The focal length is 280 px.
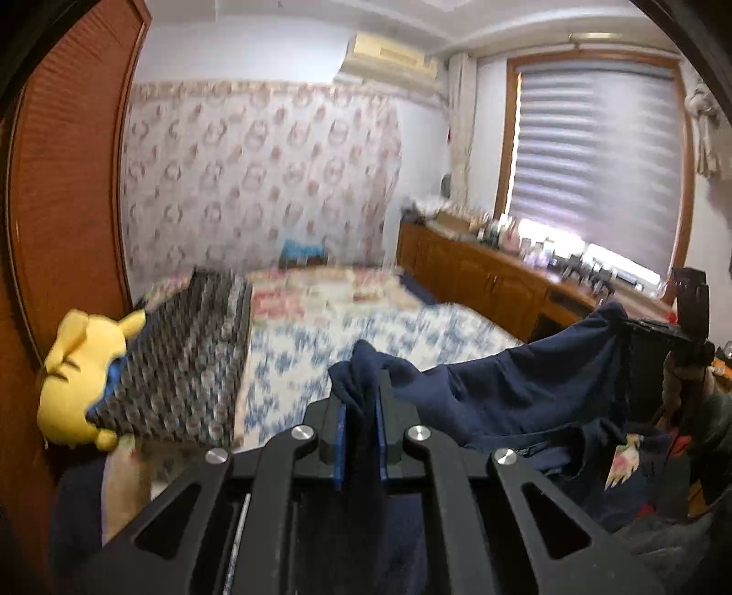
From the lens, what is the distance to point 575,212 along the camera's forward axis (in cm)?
142.0

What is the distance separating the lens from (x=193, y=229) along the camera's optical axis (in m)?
1.801

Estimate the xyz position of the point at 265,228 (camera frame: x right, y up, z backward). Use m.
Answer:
(-0.765, 0.590, -2.057)

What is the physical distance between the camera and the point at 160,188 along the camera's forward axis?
1553 mm

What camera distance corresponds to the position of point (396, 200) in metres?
2.421

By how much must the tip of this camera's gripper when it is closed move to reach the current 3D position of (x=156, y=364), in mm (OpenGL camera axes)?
(-251, -39, -138)

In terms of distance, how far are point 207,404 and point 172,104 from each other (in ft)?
7.409

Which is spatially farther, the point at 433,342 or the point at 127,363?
the point at 433,342

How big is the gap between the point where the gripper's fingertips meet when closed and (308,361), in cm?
32.9

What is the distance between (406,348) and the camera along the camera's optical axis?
511 millimetres

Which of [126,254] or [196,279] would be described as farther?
[126,254]

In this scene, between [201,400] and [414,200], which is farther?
[414,200]

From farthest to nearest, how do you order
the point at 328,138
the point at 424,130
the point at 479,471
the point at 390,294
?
the point at 424,130, the point at 328,138, the point at 390,294, the point at 479,471

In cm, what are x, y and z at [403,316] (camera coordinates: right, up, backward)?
(9.2, -2.7, -62.6)

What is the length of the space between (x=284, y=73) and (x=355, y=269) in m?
1.665

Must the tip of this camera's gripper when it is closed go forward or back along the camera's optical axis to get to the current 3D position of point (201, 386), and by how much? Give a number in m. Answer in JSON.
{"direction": "forward", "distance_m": 0.130}

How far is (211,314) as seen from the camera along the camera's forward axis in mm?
366

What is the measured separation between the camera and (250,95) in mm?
1547

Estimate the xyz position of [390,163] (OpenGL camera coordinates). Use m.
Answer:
(0.246, 1.223, -2.221)

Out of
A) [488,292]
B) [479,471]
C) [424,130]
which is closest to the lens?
[479,471]

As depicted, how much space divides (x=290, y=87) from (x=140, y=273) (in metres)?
1.875

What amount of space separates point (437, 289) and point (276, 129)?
5.838 feet

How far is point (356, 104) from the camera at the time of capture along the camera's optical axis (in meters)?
1.885

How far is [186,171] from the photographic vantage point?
1595 mm

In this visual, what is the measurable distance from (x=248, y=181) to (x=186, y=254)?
2.425ft

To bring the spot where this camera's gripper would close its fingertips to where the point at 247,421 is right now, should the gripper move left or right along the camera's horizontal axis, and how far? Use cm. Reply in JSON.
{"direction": "left", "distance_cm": 14.3}

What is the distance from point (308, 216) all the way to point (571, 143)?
6.954 ft
